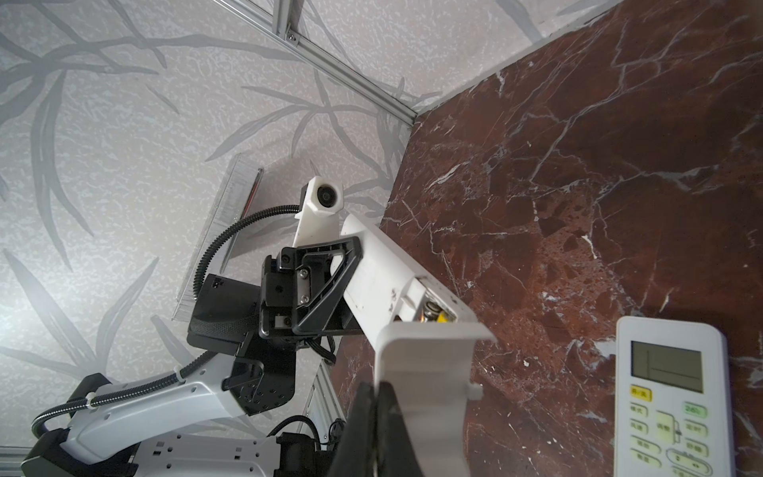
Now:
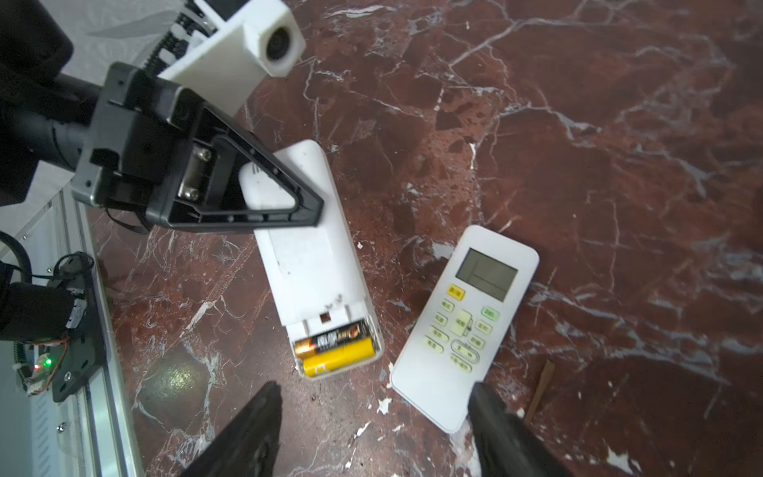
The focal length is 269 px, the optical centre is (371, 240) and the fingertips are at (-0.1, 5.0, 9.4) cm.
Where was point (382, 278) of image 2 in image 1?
[561, 391]
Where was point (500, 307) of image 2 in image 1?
[702, 399]
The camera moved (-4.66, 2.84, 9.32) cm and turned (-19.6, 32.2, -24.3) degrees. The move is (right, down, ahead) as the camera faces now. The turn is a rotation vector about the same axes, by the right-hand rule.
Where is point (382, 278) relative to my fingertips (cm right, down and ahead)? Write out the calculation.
Same point in image 1: (561, 391)
Lens distortion: small, but non-square pixels can throw off triangulation
Estimated depth ≈ 24.1 cm
Right of the camera ≈ 1.0 cm
Down from the camera ≈ 3.2 cm
Offset = (right, down, depth) - fingertips = (1.0, 3.2, 24.1) - (-0.1, 5.0, 9.4) = (1.1, -1.8, 14.7) cm
Between the fingers? no
